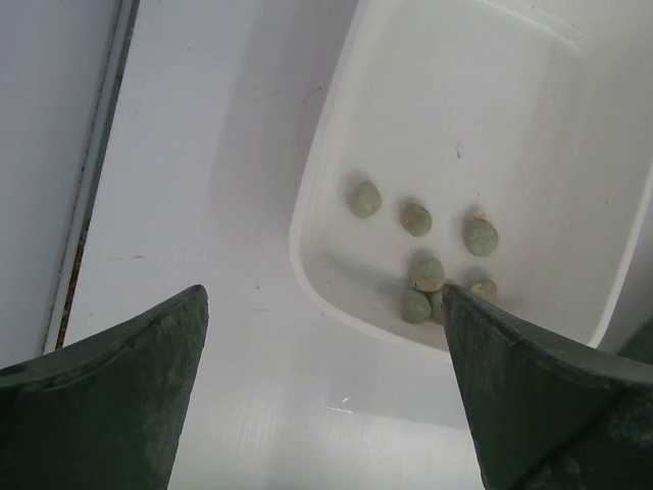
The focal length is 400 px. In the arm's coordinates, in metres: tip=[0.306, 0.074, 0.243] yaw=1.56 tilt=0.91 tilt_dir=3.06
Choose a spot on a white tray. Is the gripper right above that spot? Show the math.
White tray: pixel (504, 107)
Going straight down, the gripper lands at: (308, 277)
Gap right in the picture ≈ 0.201 m
Gap up in the picture ≈ 0.164 m
Picture right, in the arm's axes = (cos(yaw), sin(yaw)) = (cos(1.56), sin(1.56)) = (0.011, 1.000)
Picture up, in the arm's axes = (-sin(yaw), cos(yaw)) = (-1.000, 0.011)
Move = gap right * picture right + gap up * picture up = 0.201 * (0.011, 1.000) + 0.164 * (-1.000, 0.011) = (-0.162, 0.203) m
Target = tip + move = (0.306, 0.074) + (-0.162, 0.203) = (0.144, 0.277) m
Length of the move = sqrt((-0.162)^2 + 0.203^2) = 0.260 m
Lined up (within 0.02 m)? 0.260 >= 0.02, so no
